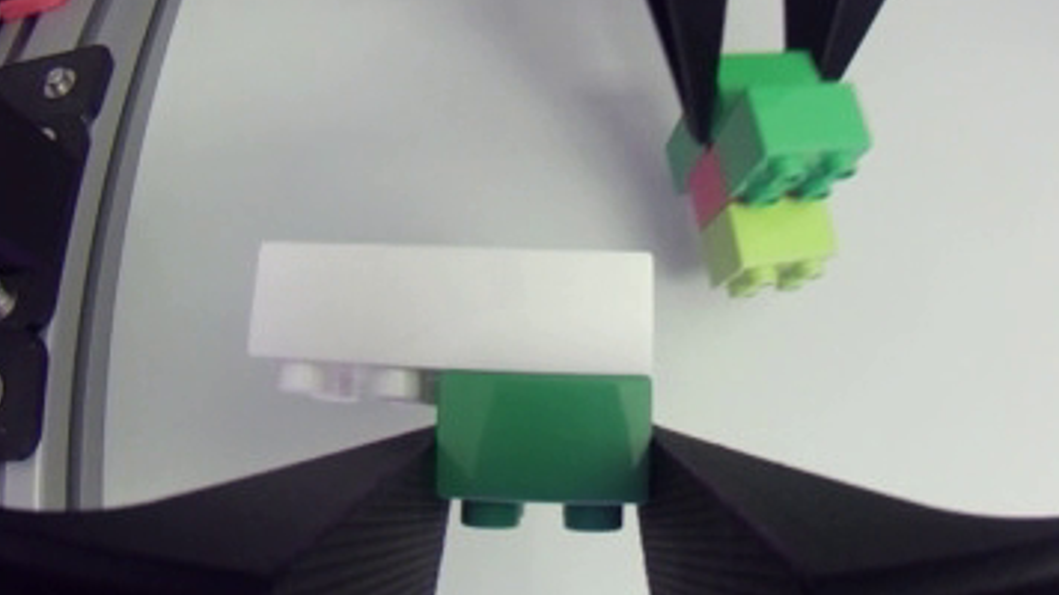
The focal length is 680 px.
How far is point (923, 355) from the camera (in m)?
0.240
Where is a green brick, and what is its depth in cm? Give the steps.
Position in the image: (551, 423)
Edge pixels: (541, 500), (545, 375)
Apparent size = sqrt((545 - 541)**2 + (500 - 375)**2) = 125 px
True size ~ 1.9 cm
Depth = focal length * true size / apparent size = 680 * 1.9 / 125 = 10.3 cm
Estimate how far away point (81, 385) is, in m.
0.177
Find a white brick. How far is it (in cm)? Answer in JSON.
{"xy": [453, 304], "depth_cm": 10.5}
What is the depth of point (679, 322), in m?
0.234
